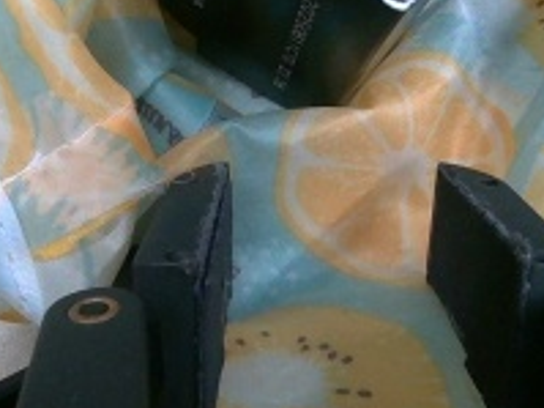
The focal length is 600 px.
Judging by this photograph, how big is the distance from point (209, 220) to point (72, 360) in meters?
0.028

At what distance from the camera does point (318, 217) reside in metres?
0.107

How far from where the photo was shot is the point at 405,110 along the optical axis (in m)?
0.127

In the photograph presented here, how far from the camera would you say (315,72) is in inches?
4.90

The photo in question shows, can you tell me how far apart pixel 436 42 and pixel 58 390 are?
0.366 feet

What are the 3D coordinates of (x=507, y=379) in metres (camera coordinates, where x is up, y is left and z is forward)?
(-0.022, -0.030, 0.076)

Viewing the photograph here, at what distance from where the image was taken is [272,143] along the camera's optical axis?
12.1cm

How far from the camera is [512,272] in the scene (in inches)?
2.91

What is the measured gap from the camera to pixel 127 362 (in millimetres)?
60

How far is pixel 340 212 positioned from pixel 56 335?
59 mm

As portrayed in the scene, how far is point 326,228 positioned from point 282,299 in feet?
0.051

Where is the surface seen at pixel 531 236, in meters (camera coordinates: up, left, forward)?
(-0.004, -0.033, 0.076)

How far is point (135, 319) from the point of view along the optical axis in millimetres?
66

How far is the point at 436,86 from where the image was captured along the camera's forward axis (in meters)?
0.130

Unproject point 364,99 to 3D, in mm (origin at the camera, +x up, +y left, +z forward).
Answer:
(23, -20, 128)

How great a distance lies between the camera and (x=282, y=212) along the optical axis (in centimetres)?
10.5
